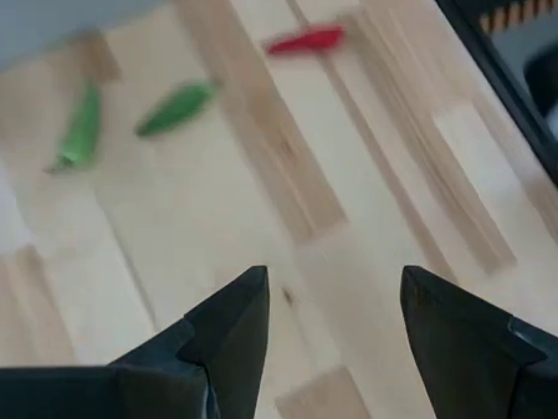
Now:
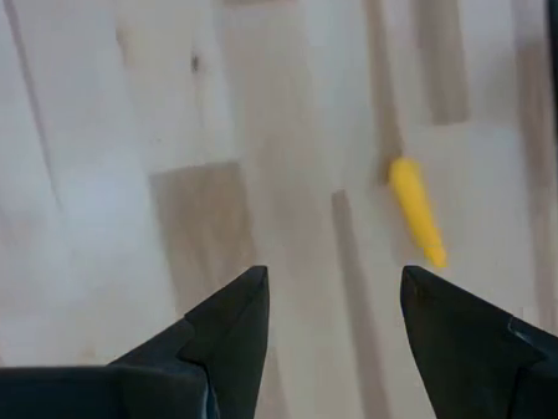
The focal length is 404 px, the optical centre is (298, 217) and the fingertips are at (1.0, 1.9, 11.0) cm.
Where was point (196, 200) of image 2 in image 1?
[320, 411]
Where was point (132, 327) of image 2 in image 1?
out of view
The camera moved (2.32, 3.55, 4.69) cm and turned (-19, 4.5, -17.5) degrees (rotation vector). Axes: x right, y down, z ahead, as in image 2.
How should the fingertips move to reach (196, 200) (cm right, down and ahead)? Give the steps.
Match in image 1: (320, 411)
Lens distortion: small
With the camera's turn undone = (320, 411) rotated by (19, -4.5, 17.5) degrees = (253, 260)
Parallax in y = 260 - 200 = 60 px
Pixels from centre = 260 - 217 = 43 px
Depth = (focal length * move down - pixels from centre * move ahead) / parallax = (404 * 3.55 - 43 * 4.69) / 60 = (1434.2 - 201.67) / 60 = 1232.53 / 60 = 20.5 cm
Right of the camera = (x - centre x) * depth / focal length = (196 - 298) * 20.5 / 404 = -5.2 cm
Down from the camera = (y - centre y) * depth / focal length = (200 - 217) * 20.5 / 404 = -0.9 cm
Offset = (right, down, depth) - fingertips = (-5.2, -0.9, 20.5) - (1.0, 1.9, 11.0) = (-6.2, -2.8, 9.5) cm
Would the fingertips close on that exact spot? no
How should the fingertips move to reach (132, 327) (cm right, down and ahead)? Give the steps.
Match in image 1: out of view, so can't triangulate
Depth by eye ≈ 20.5 cm
Right of the camera = (x - centre x) * depth / focal length = (132 - 298) * 20.5 / 404 = -8.4 cm
Down from the camera = (y - centre y) * depth / focal length = (327 - 217) * 20.5 / 404 = 5.6 cm
Offset = (right, down, depth) - fingertips = (-8.4, 5.6, 20.5) - (1.0, 1.9, 11.0) = (-9.4, 3.7, 9.5) cm
Would the fingertips close on that exact spot? no
